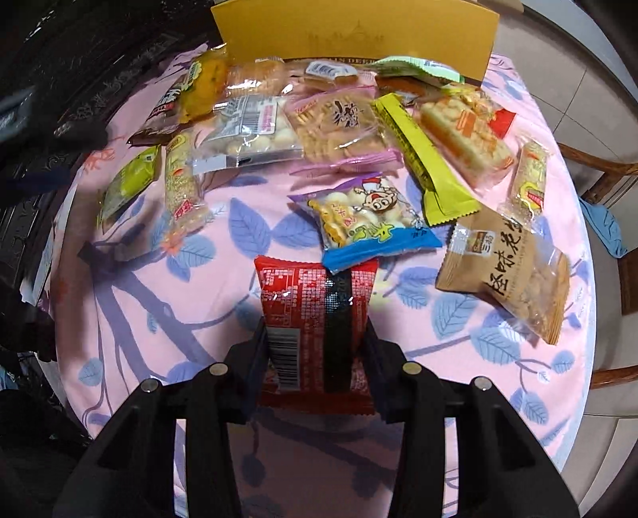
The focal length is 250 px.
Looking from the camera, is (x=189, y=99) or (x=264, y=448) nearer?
(x=264, y=448)

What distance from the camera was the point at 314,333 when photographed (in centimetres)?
9.6

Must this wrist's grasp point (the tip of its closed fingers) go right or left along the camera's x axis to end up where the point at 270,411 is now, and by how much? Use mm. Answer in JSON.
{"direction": "left", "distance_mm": 27}

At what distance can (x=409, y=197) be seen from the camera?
0.521 feet

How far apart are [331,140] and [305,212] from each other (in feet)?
0.179

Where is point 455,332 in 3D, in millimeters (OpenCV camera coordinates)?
(82, 42, 123)

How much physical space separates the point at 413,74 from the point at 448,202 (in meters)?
0.126

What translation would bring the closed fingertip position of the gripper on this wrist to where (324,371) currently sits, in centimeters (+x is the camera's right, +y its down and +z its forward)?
(0.3, 1.1, -3.1)

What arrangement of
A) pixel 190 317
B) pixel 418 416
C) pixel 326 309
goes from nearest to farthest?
pixel 418 416, pixel 326 309, pixel 190 317

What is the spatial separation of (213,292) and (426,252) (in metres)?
0.139

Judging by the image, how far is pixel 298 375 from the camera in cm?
9.9

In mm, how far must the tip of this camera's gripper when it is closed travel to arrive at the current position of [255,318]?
40

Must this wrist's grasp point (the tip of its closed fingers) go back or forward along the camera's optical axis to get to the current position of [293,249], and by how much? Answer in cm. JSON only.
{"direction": "forward", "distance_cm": 2.6}

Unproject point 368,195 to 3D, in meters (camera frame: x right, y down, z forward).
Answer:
(0.031, -0.039, 0.140)

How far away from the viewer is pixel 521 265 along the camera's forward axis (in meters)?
0.106

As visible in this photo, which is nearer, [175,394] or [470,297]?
[175,394]

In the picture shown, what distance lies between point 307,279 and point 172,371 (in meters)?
0.124

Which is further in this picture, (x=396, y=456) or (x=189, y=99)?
(x=189, y=99)

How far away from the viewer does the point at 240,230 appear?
166 mm

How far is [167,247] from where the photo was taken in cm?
17.1

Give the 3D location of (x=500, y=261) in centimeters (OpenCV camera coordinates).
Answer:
(10.4, 0.0, 11.1)

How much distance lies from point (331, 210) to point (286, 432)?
5.15 inches

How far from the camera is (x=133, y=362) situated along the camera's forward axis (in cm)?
14.0

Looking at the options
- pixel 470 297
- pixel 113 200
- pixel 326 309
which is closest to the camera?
pixel 326 309

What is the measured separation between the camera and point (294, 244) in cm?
15.6

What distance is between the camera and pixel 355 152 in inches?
5.95

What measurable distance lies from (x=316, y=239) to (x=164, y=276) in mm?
120
